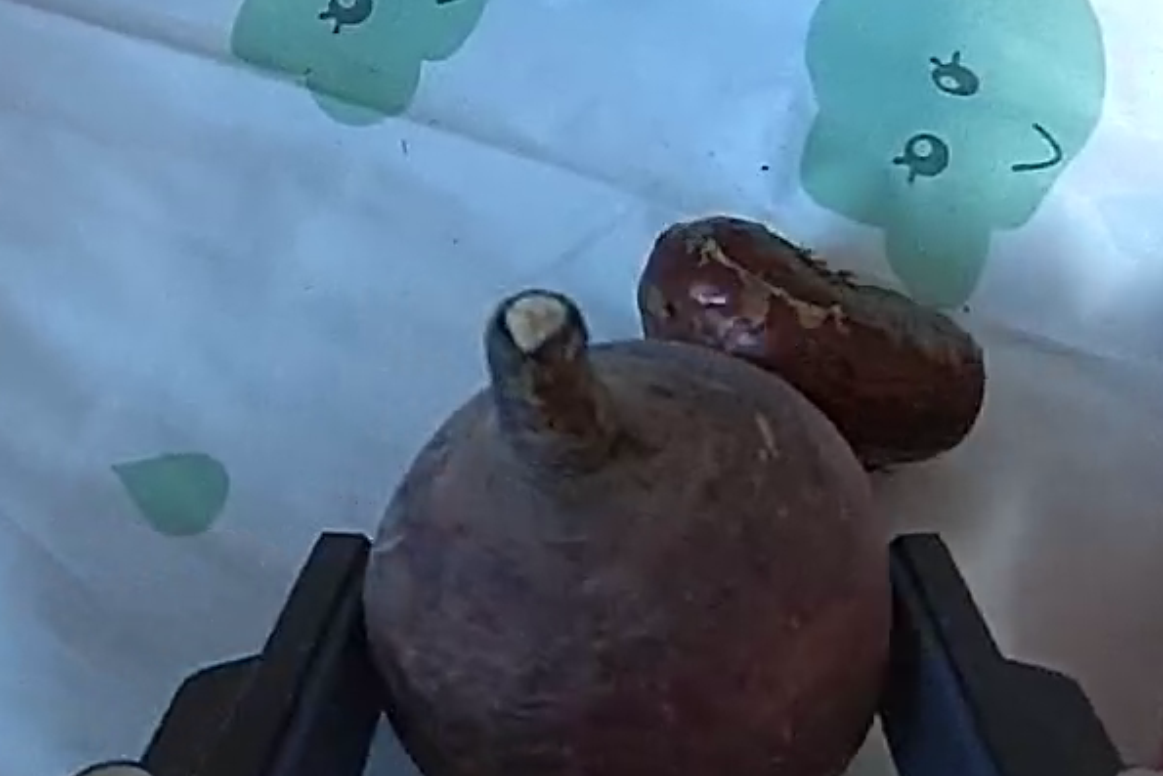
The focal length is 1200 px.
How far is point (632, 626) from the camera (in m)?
0.09
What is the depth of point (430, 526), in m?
0.10
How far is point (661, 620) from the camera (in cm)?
9.0
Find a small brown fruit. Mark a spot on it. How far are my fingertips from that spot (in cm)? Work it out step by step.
Where the fingertips would meet: at (630, 587), depth: about 12.9 cm
Small brown fruit: at (624, 571), depth: about 9.1 cm
Ahead = object depth - fingertip depth = 9.1 - 12.9 = -3.8 cm
Right of the fingertips: about -0.1 cm
Down from the fingertips: about -1.2 cm
Distance = sqrt(ahead^2 + right^2 + down^2) = sqrt((-3.8)^2 + (-0.1)^2 + (-1.2)^2) = 4.0 cm
